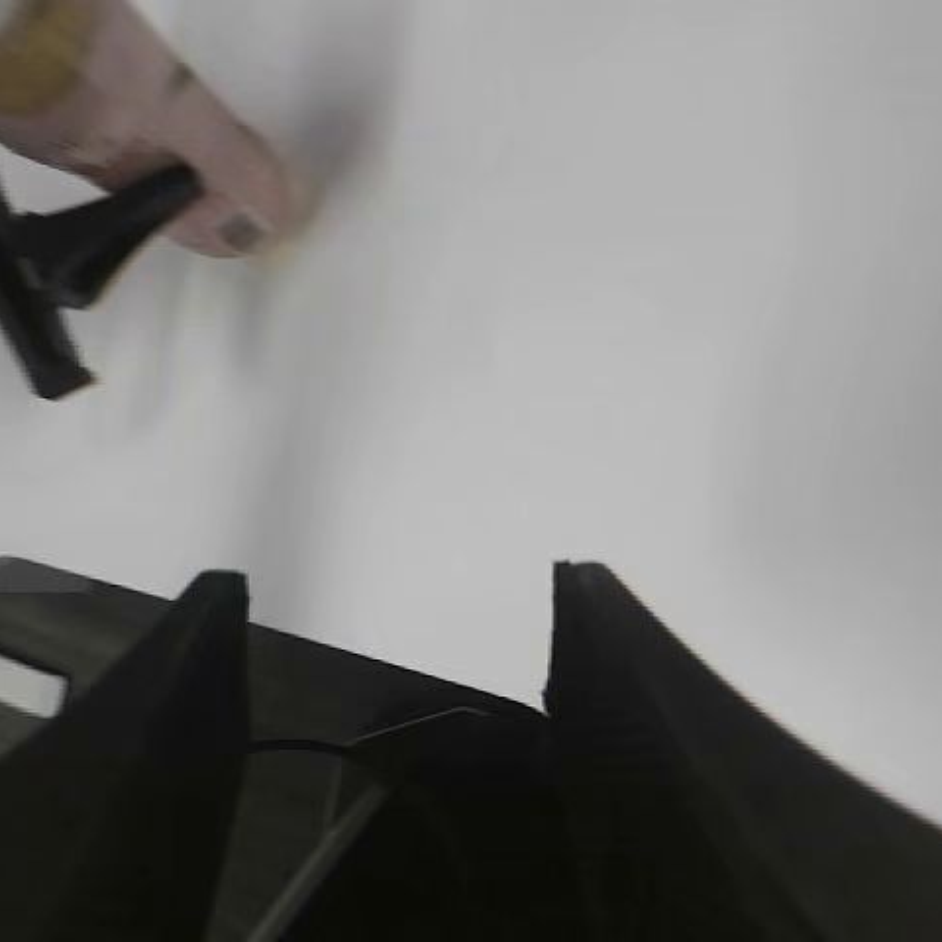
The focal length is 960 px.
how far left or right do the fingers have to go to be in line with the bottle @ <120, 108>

Left 9.5 centimetres

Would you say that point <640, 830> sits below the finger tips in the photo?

Yes

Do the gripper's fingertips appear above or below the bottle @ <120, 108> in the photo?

Below

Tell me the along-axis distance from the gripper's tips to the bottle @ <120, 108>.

Approx. 27.0 centimetres

